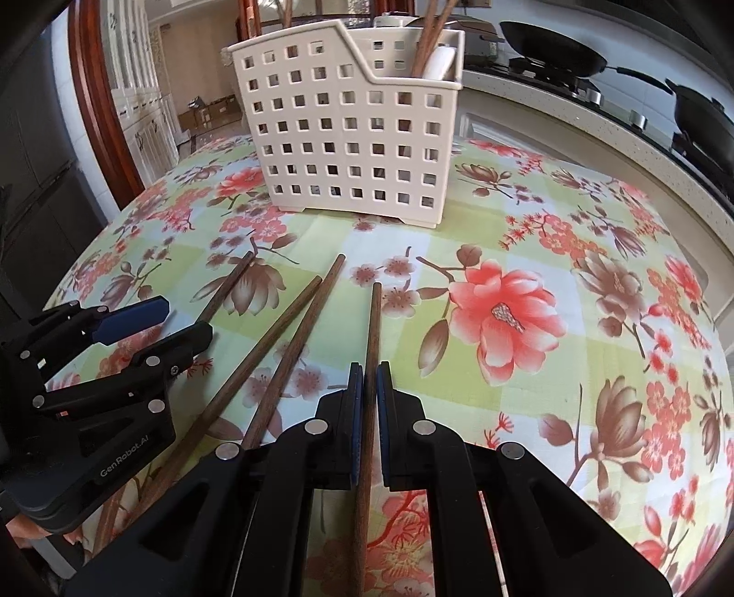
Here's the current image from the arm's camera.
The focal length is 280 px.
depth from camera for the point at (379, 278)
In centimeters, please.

17.3 cm.

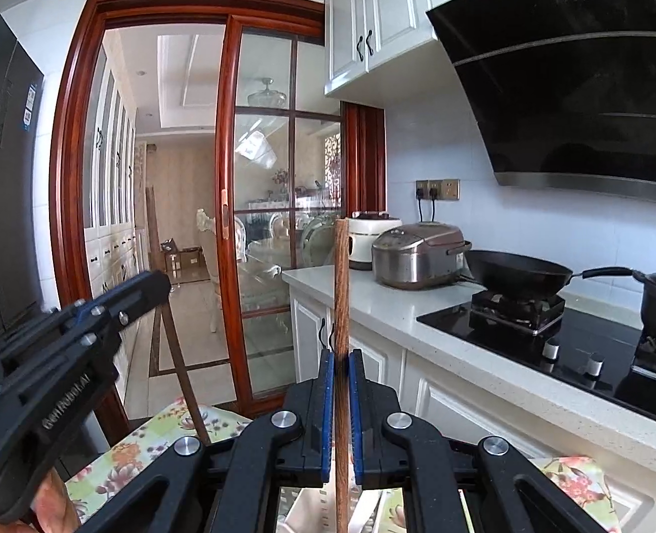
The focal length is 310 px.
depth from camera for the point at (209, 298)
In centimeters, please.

371.9 cm.

